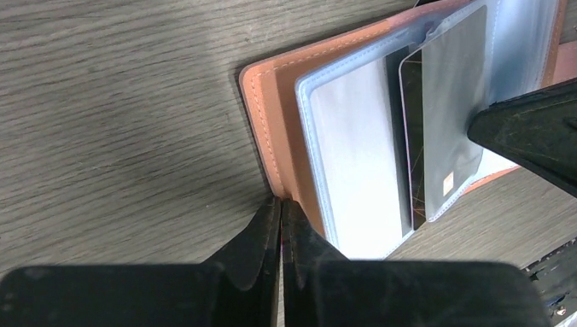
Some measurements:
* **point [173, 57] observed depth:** 11.2 cm
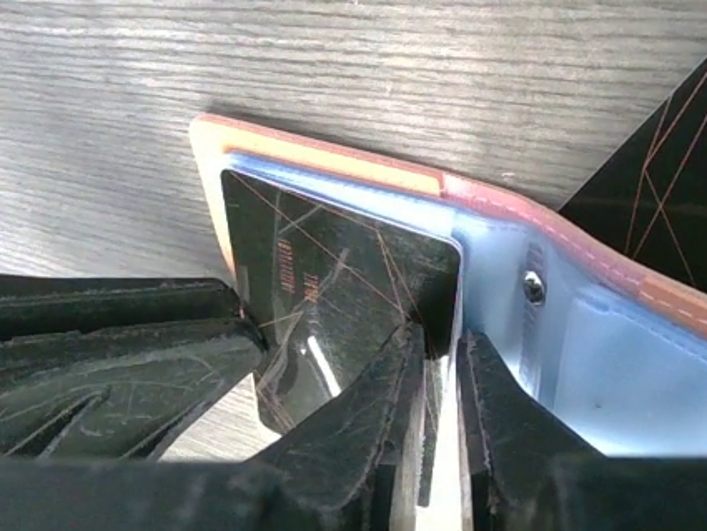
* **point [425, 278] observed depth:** 14.0 cm
